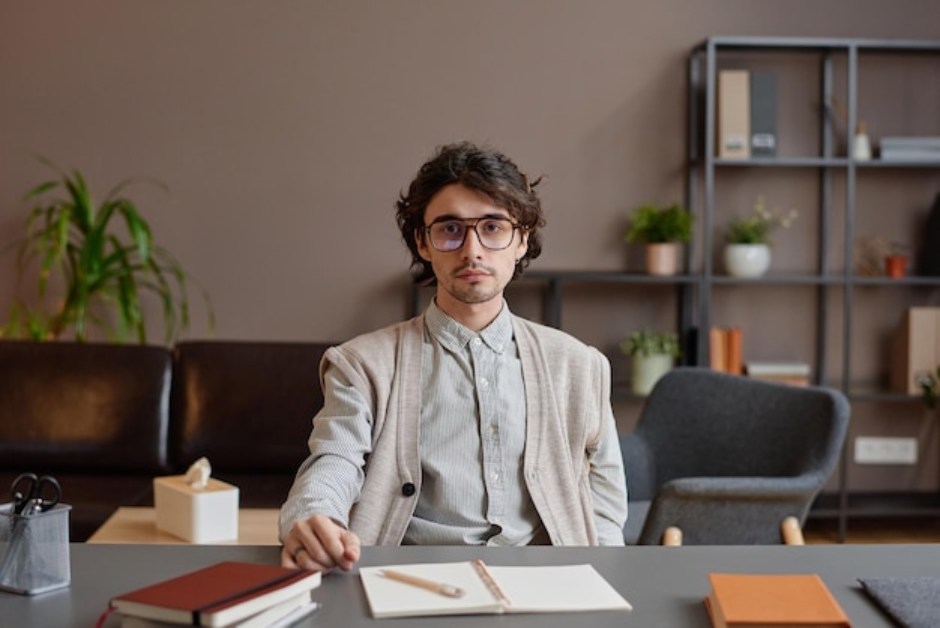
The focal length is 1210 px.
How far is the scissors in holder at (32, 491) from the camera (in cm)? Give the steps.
Edge pixels: (10, 493), (61, 493)
Real span ≈ 6.2 cm
Span in pixels = 61 − 10 = 51 px
Depth = focal length × real span ÷ span in pixels = 1210 × 6.2 ÷ 51 = 147.1 cm
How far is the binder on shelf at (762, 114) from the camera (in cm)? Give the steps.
Edge pixels: (764, 72), (763, 156)
Real span ≈ 31.4 cm
Span in pixels = √((764 − 763)² + (156 − 72)²) = 84 px
Depth = focal length × real span ÷ span in pixels = 1210 × 31.4 ÷ 84 = 452.3 cm
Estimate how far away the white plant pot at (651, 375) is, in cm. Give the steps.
Edge pixels: (641, 354), (641, 397)
Real span ≈ 15.8 cm
Span in pixels = 397 − 354 = 43 px
Depth = focal length × real span ÷ span in pixels = 1210 × 15.8 ÷ 43 = 444.6 cm
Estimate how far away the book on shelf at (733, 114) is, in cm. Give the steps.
Edge pixels: (734, 70), (733, 159)
Real span ≈ 32.7 cm
Span in pixels = √((734 − 733)² + (159 − 70)²) = 89 px
Depth = focal length × real span ÷ span in pixels = 1210 × 32.7 ÷ 89 = 444.6 cm
